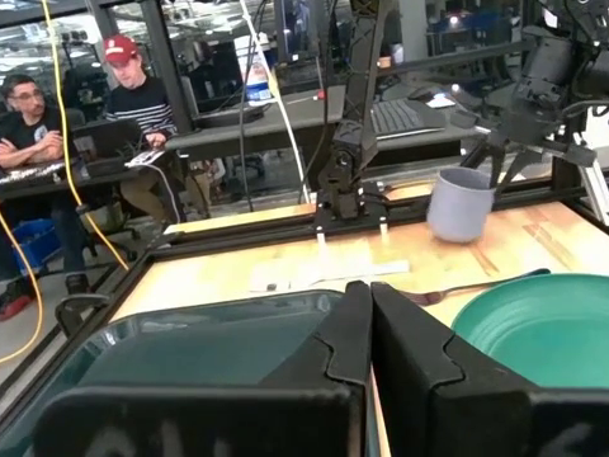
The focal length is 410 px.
Would you say point (209, 305) or point (297, 125) is farther from the camera?
a: point (209, 305)
b: point (297, 125)
b
the depth at point (411, 121)?
a: 42.3 inches
b: 75.3 inches
a
Can you tell me whether point (595, 367) or point (178, 131) is closer to the camera?
a: point (595, 367)
b: point (178, 131)
a
Tell me the distance from the viewpoint to point (42, 330).
a: 57.7 inches
b: 35.9 inches
c: 92.7 inches
d: 148.9 inches
c
So how far away from us is point (23, 254) in this picture?
a: 19.2 inches
b: 104.1 inches
c: 59.2 inches
d: 33.7 inches
b
